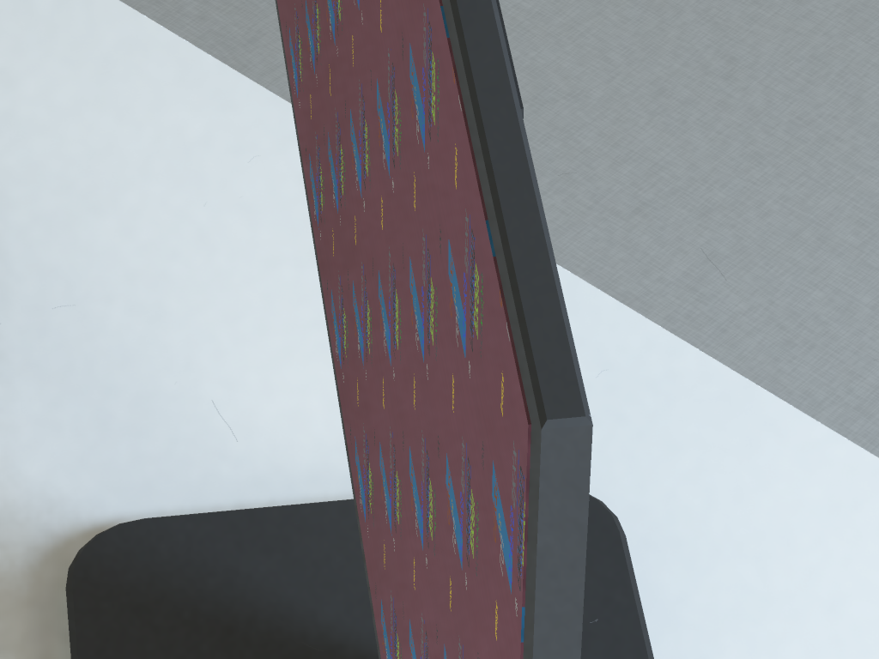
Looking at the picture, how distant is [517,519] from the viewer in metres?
0.578

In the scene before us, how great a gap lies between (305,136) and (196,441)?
0.440 ft

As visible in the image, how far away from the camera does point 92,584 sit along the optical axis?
1054 millimetres

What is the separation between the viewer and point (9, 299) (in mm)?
1157

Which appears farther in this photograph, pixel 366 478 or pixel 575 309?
pixel 575 309

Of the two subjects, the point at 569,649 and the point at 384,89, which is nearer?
the point at 569,649

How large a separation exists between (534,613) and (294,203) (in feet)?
2.067

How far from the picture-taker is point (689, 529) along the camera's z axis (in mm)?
1085

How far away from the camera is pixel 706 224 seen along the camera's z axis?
2499mm

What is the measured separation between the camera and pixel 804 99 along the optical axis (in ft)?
8.521

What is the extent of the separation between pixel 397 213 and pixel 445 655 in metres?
0.095

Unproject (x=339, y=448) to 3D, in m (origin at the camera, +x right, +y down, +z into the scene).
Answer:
(-0.031, 0.037, 1.109)

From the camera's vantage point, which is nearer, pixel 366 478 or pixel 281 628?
pixel 366 478

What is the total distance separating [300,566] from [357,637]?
33 mm

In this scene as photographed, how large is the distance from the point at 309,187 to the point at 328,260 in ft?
0.186

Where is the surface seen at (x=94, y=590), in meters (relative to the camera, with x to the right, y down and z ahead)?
(-0.103, 0.078, 1.052)

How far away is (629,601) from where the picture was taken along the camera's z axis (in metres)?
1.050

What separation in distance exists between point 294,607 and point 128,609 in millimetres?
49

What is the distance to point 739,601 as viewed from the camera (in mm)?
1064

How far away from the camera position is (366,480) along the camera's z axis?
35.37 inches

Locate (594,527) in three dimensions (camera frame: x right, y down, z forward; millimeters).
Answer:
(47, 60, 1072)

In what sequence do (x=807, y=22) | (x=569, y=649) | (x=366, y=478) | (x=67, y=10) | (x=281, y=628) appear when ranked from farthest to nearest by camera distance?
(x=807, y=22) > (x=67, y=10) > (x=281, y=628) > (x=366, y=478) > (x=569, y=649)

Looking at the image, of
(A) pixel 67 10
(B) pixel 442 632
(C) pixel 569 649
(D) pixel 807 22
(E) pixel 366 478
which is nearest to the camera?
(C) pixel 569 649
